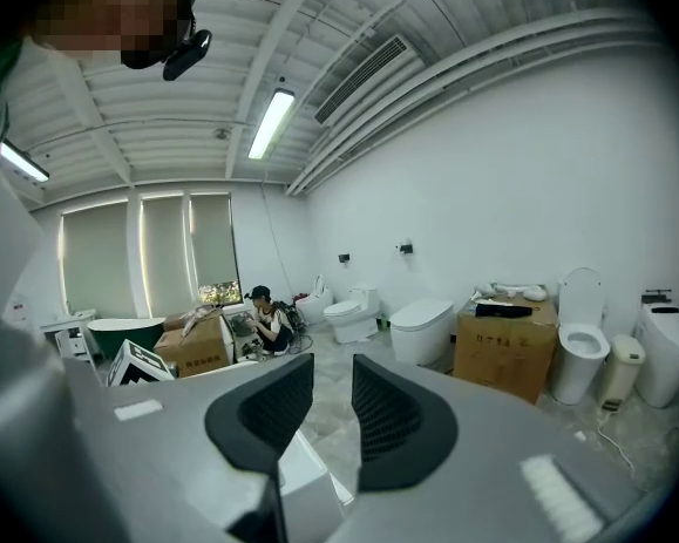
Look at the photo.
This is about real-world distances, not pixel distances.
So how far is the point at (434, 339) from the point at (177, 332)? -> About 2.695 m
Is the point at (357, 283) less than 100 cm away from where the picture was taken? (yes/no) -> No
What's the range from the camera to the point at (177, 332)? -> About 1.556 m
